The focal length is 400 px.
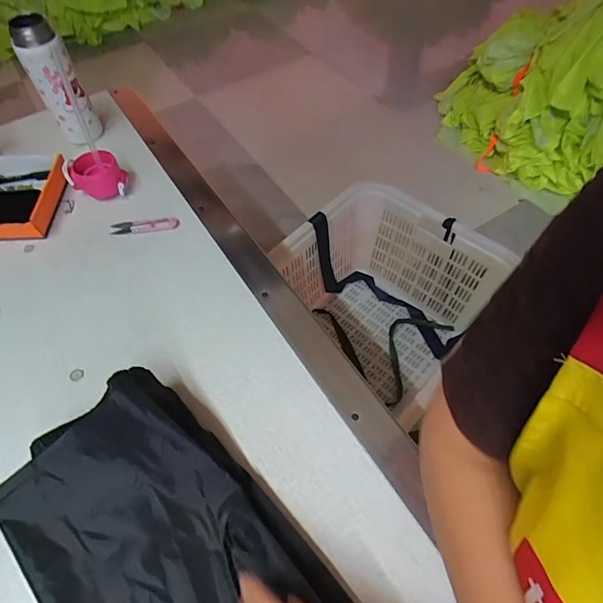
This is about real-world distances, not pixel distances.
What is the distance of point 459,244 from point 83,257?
1020mm

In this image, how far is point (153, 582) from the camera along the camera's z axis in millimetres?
328

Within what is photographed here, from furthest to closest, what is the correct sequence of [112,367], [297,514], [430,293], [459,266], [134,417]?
[430,293] > [459,266] > [112,367] > [297,514] > [134,417]

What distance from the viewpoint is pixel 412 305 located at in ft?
4.86

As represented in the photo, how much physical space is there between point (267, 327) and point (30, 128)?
0.60m

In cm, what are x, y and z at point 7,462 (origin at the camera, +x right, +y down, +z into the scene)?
(-32.0, 17.6, 43.1)

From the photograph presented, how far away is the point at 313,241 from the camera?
1.25m

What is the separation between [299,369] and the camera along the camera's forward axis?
1.586 ft

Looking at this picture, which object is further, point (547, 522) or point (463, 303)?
point (463, 303)

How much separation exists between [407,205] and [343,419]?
955 mm

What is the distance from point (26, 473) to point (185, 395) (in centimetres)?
16.3

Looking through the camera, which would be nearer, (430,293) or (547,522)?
(547,522)

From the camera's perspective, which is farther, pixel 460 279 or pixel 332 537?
pixel 460 279

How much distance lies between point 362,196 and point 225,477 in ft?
3.48

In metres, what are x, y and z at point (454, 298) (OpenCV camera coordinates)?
(0.511, -0.008, 1.357)

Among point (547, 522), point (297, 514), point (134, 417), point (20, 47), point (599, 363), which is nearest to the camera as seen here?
point (599, 363)

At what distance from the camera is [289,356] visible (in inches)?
19.45

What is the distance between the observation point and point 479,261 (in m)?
1.23

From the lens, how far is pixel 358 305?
149.9cm

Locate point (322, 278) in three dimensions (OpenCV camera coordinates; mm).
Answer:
(73, -79, 1421)

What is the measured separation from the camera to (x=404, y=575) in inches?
14.51

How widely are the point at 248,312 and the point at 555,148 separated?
187.9cm

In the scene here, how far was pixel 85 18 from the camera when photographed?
2233 millimetres
